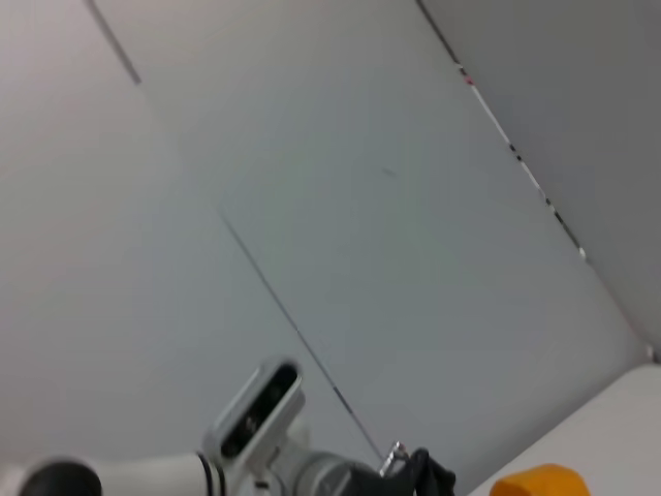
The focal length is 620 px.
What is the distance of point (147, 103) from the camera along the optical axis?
879 millimetres

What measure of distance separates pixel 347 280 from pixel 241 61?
1.138ft

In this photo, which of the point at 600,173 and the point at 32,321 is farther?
the point at 32,321

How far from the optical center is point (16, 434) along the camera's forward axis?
82.8 cm

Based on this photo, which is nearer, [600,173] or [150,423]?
[600,173]

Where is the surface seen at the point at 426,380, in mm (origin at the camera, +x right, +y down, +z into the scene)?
(126, 187, 891)

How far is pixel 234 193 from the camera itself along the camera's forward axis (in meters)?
0.884

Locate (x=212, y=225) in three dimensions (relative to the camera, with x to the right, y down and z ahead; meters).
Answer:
(-0.176, -0.034, 0.879)

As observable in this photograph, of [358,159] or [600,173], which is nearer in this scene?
[600,173]

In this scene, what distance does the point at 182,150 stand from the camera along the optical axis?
88.0 centimetres

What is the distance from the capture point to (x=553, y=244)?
909 millimetres

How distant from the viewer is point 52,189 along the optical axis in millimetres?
857

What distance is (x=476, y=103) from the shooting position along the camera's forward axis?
915 mm

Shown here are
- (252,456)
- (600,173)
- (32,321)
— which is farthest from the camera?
(32,321)

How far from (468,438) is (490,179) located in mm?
372

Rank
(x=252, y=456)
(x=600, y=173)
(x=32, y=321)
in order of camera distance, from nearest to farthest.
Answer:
(x=252, y=456)
(x=600, y=173)
(x=32, y=321)

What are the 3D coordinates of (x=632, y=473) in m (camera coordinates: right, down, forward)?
(0.302, 0.229, 0.646)

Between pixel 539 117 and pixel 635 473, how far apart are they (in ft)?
1.410

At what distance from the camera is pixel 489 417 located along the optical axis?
2.927ft

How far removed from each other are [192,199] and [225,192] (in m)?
0.047

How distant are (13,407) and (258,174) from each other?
449mm

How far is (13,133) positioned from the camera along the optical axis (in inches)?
33.72

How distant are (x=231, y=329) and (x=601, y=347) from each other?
0.526 meters
